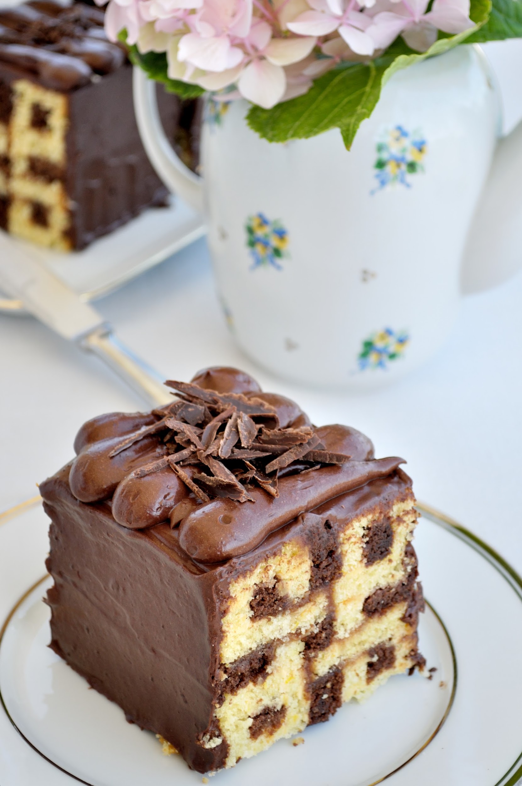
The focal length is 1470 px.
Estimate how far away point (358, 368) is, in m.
0.54
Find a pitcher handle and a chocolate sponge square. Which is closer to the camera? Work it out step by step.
Pitcher handle: pixel (161, 145), depth ≈ 57.6 cm
Chocolate sponge square: pixel (232, 567), depth ≈ 36.9 cm
Depths: 36.9 < 57.6
Answer: chocolate sponge square
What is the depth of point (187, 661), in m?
0.39
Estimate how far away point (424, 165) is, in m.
0.48
